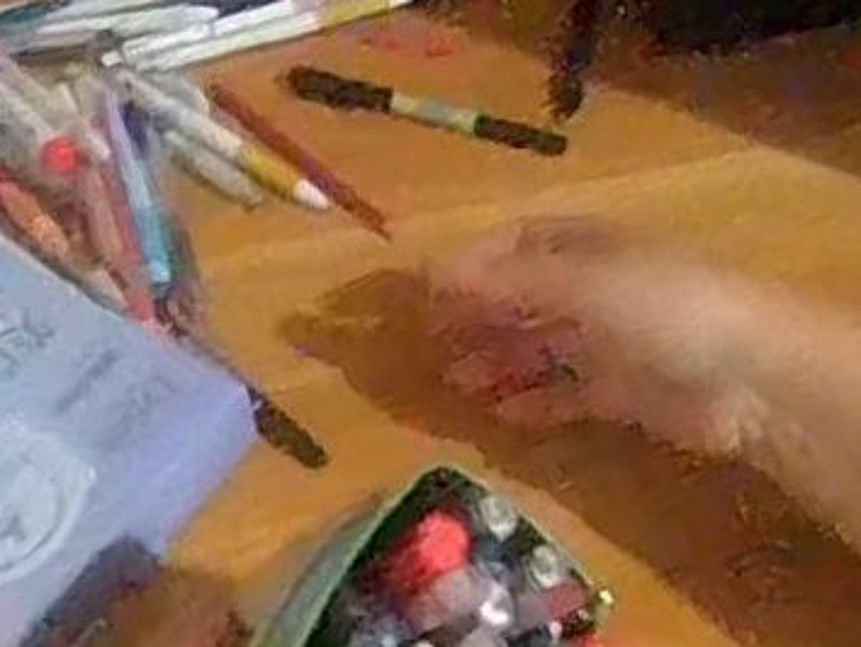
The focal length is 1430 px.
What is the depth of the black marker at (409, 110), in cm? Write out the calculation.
Edges: (283, 78), (566, 149)
Actual span across the line of sight ~ 13.8 cm
Apparent span = sqrt((566 - 283)**2 + (149 - 78)**2) = 292 px
Depth = focal length * actual span / apparent span = 1430 * 13.8 / 292 = 67.6 cm
